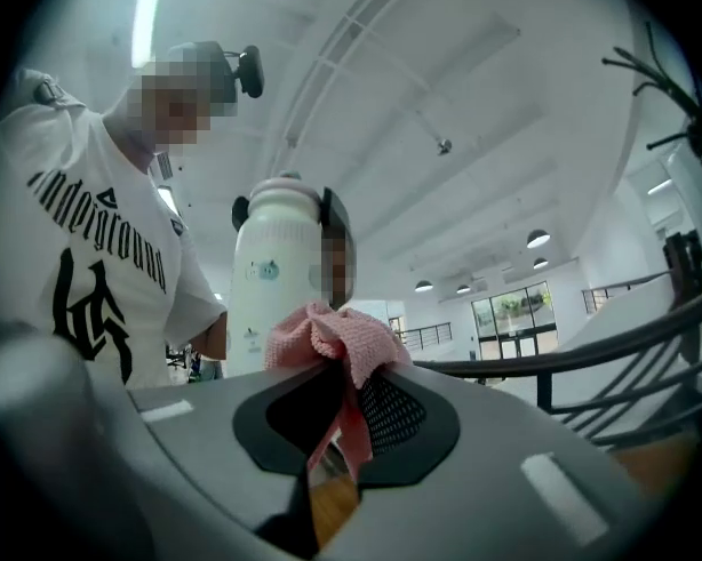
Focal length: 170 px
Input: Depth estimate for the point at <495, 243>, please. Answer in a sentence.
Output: The picture puts the point at <495, 243> at a depth of 14.0 feet.
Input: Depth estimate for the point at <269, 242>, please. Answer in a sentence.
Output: The picture puts the point at <269, 242> at a depth of 0.4 feet.
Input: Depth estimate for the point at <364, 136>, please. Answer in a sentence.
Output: The picture puts the point at <364, 136> at a depth of 6.4 feet.
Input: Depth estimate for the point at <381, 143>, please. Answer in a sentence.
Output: The picture puts the point at <381, 143> at a depth of 6.7 feet.
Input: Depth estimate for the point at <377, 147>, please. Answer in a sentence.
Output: The picture puts the point at <377, 147> at a depth of 7.0 feet.
